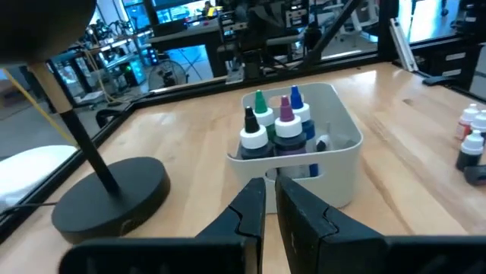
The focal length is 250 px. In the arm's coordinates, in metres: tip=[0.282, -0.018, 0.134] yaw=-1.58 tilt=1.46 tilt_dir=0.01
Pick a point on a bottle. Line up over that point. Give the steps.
Bottle: at (471, 145)
Where the gripper would land: below the image
Gap right in the image ≈ 0.219 m
Gap up in the image ≈ 0.142 m
Image right, in the arm's axes = (cos(yaw), sin(yaw)) = (cos(-1.58), sin(-1.58)) = (-0.009, -1.000)
Image up, in the arm's axes = (-sin(yaw), cos(yaw)) = (1.000, -0.009)
Move = gap right × image right + gap up × image up = 0.219 × (-0.009, -1.000) + 0.142 × (1.000, -0.009) = (0.140, -0.220) m
Target = tip + move = (0.282, -0.018) + (0.140, -0.220) = (0.422, -0.238) m
Distance to move = √(0.140² + (-0.220)²) = 0.261 m
Lined up before the move (within 0.02 m)? 0.261 ≥ 0.02, so no
